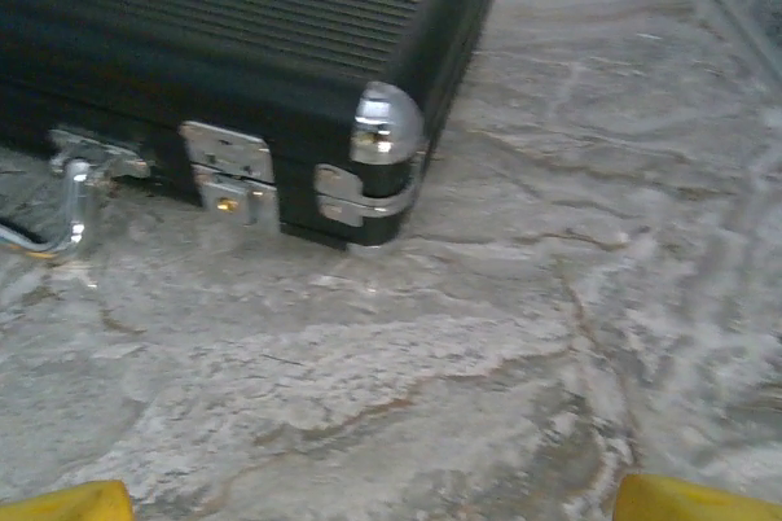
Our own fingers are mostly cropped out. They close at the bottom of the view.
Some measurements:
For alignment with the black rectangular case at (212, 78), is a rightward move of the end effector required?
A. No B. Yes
A.
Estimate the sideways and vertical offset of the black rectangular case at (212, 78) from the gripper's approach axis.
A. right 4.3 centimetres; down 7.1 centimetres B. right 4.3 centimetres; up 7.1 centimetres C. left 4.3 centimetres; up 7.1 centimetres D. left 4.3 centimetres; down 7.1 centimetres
C.
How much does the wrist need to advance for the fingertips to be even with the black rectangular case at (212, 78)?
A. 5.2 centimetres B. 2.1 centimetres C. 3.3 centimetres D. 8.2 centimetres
D.
